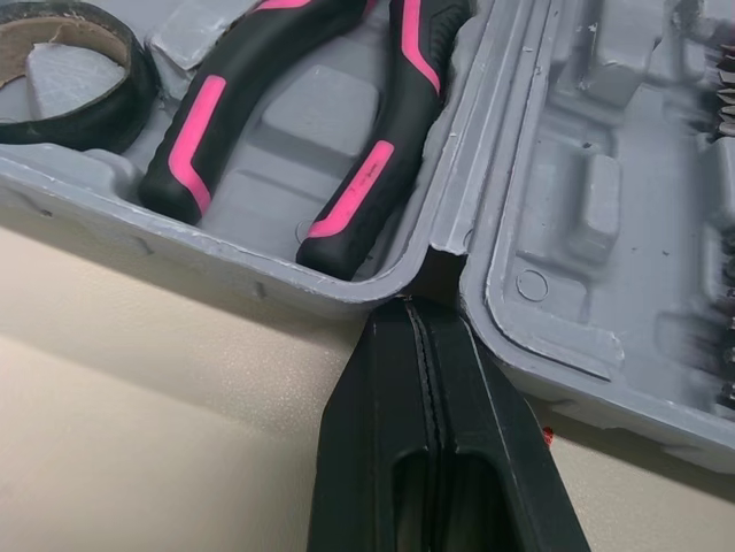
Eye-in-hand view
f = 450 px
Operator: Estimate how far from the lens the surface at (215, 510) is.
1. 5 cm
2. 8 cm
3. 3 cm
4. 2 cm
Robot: 2
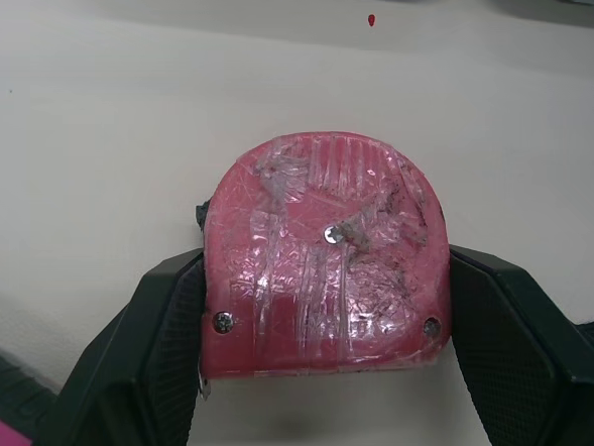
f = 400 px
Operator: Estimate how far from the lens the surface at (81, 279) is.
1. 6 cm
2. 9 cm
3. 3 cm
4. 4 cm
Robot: 2
